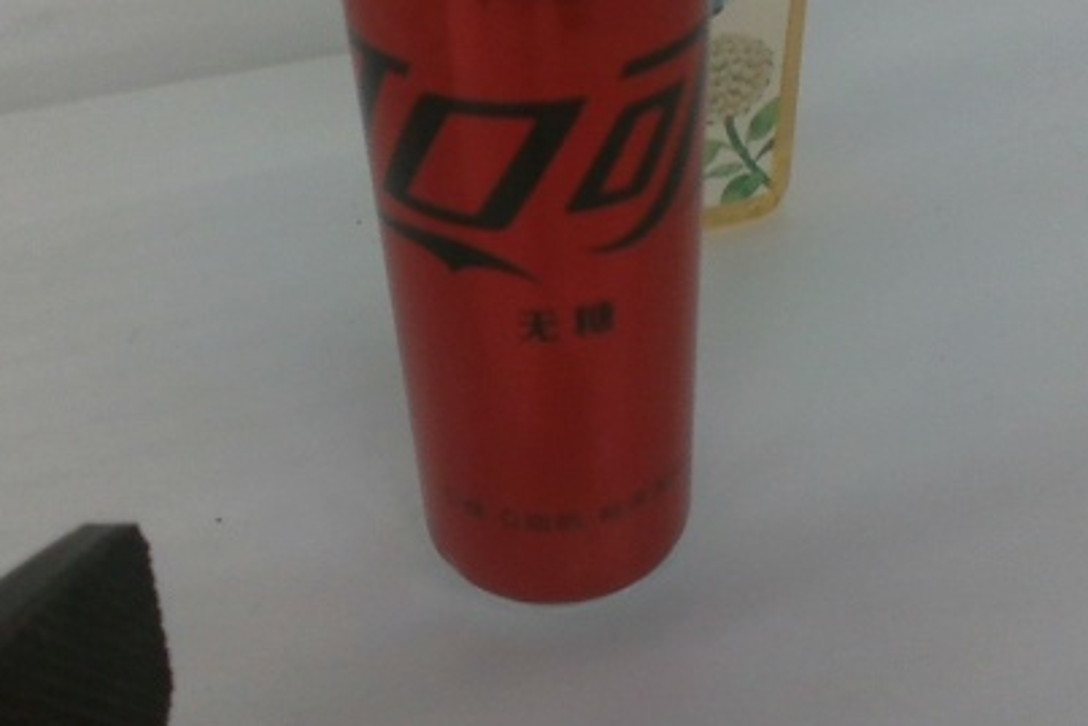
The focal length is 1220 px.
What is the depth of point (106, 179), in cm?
39.7
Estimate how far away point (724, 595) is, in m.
0.26
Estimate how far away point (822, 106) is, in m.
0.42
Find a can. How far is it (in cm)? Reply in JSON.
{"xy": [525, 211], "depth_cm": 19.1}
